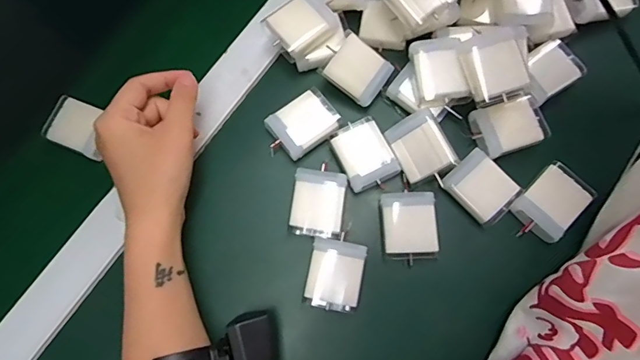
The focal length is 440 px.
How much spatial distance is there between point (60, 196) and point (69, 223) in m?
0.045

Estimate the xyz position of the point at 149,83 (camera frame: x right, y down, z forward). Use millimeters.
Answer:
(-130, -74, 337)

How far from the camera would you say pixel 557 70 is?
1.231 feet

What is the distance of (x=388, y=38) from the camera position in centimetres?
37.8

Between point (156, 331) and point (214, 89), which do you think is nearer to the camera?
point (156, 331)

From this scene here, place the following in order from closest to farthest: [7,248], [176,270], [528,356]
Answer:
[528,356] → [176,270] → [7,248]

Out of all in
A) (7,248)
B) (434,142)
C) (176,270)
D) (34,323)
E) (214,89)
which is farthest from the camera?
(34,323)

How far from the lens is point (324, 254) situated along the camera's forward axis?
0.335 m

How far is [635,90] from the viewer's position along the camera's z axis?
0.381m

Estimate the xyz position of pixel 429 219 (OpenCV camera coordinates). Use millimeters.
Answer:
(84, 31, 340)

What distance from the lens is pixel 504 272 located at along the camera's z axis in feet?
1.124

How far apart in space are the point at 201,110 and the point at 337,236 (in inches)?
6.37

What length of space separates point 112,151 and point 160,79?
0.069 meters

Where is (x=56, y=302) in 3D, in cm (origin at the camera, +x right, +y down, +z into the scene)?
(-53.4, 24.8, 89.3)

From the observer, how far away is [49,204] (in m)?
0.702

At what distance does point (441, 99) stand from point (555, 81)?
4.38 inches

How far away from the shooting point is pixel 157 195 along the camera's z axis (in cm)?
30.9

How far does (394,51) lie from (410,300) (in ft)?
0.691

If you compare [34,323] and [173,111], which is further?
[34,323]

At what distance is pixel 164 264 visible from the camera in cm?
29.9

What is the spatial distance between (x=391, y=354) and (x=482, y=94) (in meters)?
0.213

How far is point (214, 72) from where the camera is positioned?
1.281ft

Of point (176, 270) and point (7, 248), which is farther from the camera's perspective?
point (7, 248)
